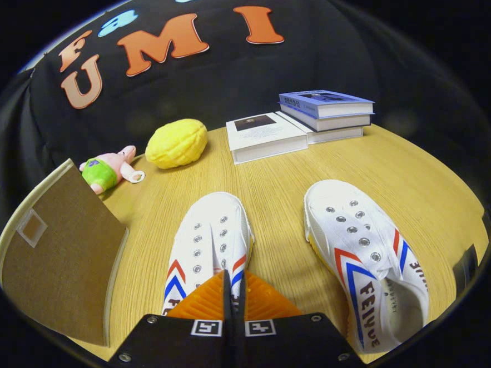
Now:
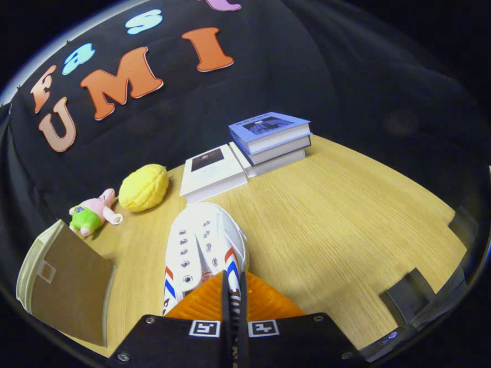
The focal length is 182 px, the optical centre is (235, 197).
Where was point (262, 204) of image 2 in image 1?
[333, 170]
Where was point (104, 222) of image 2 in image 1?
[121, 180]
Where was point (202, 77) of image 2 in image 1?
[249, 49]
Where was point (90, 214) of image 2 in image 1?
[106, 169]
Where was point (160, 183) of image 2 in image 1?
[202, 137]
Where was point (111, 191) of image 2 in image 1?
[132, 148]
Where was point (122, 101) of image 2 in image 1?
[161, 59]
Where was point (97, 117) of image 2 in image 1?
[129, 73]
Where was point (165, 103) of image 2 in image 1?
[207, 67]
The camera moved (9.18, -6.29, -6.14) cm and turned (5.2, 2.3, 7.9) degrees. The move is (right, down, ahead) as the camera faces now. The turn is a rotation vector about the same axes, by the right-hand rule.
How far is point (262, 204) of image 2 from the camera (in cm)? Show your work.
Match in image 1: (333, 170)
Lens distortion: too large to triangulate
Depth by eye ≈ 33.7 cm
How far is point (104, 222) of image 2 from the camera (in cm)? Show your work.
Match in image 1: (121, 180)
Lens distortion: too large to triangulate
Depth by eye ≈ 52.2 cm
